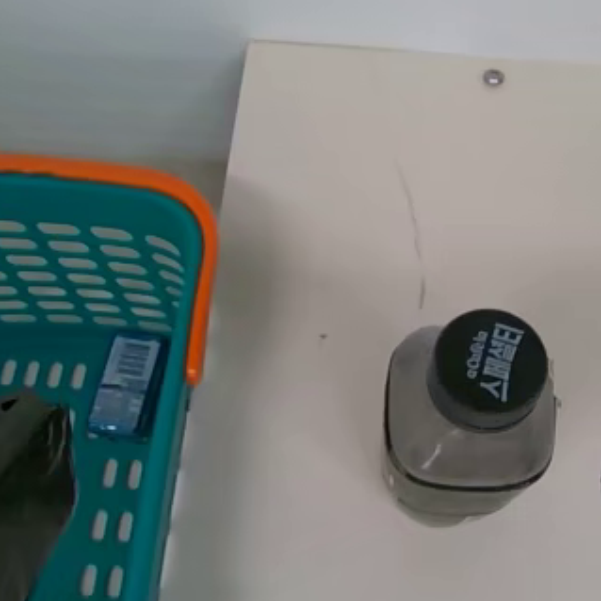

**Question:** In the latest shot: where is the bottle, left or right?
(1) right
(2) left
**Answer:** 1

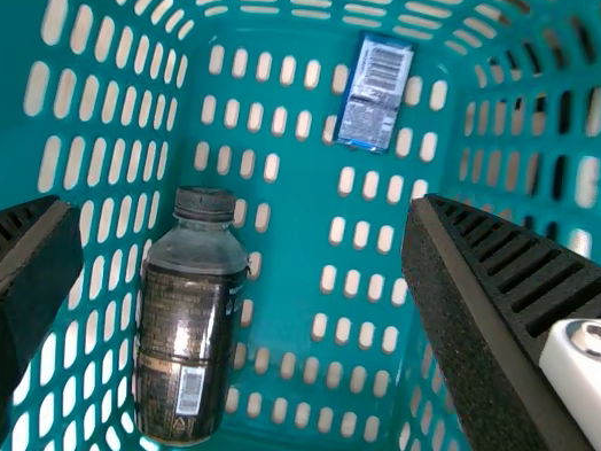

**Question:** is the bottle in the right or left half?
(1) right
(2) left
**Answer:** 2

